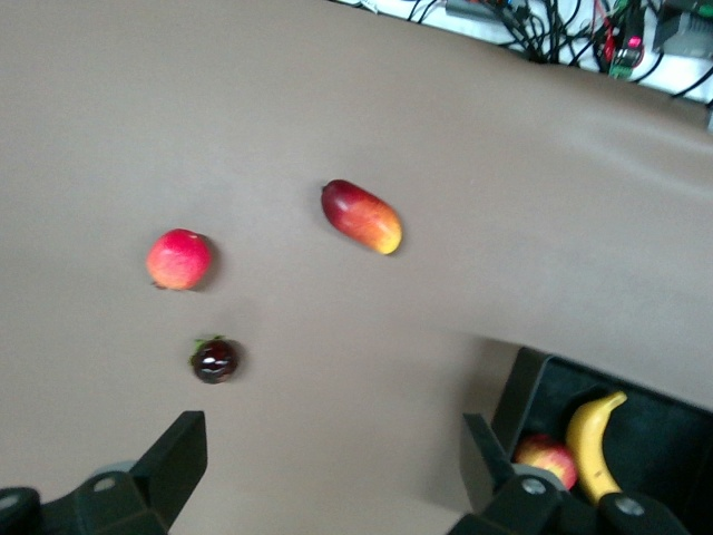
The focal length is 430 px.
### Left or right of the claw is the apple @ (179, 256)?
Left.

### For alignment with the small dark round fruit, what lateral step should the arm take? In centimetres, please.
Left 18.0 cm.

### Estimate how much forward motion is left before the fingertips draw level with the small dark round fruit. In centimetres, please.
39.1 cm.

